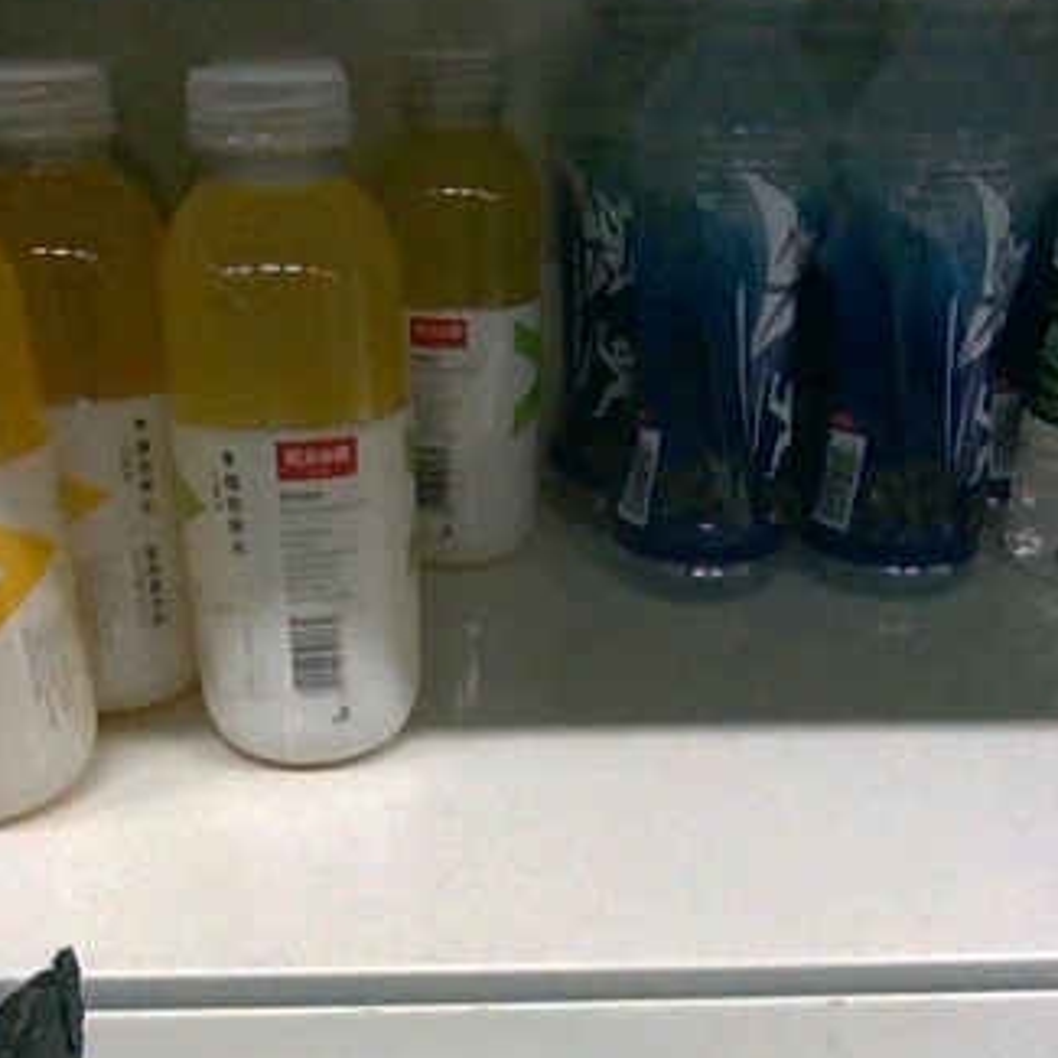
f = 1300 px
Input: How long is the bottle seen at (284, 297) please (cm)? Return JSON.
Output: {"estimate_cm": 18.6}
Input: Would the bottle seen at (284, 297) make it through a 9 cm-wide passage? Return JSON.
Output: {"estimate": true}
Input: distance camera the bottle seen at (284, 297)
(Unit: cm) Return JSON.
Output: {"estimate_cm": 32.6}
